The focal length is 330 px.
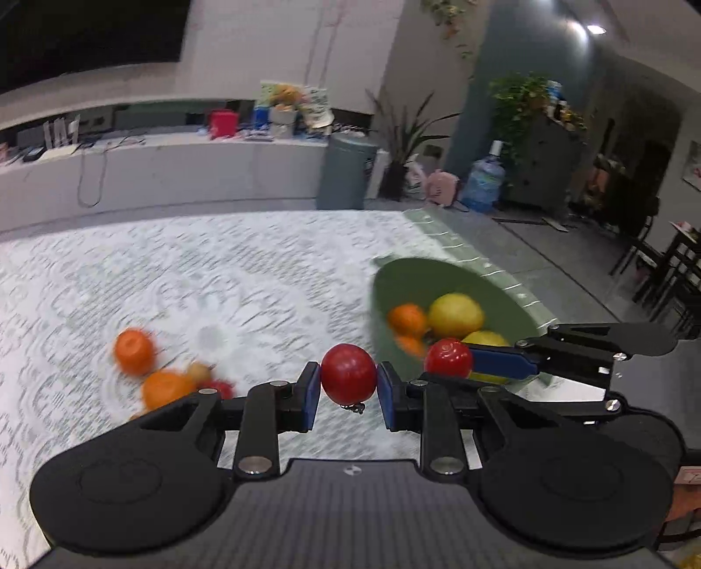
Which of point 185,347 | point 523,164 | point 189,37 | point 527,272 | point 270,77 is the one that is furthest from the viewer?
point 523,164

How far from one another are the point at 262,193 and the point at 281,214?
3.675 feet

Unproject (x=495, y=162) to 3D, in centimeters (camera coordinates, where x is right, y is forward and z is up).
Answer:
(110.5, 221.0, 101.0)

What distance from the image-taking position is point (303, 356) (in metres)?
0.33

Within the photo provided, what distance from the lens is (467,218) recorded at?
217.0cm

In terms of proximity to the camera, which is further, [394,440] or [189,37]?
[189,37]

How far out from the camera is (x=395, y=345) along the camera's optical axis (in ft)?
0.84

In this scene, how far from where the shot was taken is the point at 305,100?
5.129 feet

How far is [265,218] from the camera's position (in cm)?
55.6

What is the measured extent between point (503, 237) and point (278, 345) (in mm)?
2097

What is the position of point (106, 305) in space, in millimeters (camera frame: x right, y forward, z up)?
(-289, 304, -15)

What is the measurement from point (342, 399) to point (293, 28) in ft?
6.17

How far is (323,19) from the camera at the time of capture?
1.32 m

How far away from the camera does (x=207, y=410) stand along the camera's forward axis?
0.277ft

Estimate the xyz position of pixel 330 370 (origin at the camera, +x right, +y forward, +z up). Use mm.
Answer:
(-11, 154, -37)

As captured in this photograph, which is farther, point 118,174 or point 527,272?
point 527,272

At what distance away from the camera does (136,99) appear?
3.750ft

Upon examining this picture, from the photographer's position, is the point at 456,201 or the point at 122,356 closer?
the point at 122,356

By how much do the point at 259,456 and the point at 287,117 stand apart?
5.841 ft

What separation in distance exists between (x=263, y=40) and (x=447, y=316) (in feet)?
5.63

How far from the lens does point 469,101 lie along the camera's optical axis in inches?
81.50

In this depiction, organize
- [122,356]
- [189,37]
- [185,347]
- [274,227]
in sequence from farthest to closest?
[189,37]
[274,227]
[185,347]
[122,356]

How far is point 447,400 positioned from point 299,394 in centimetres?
5.4
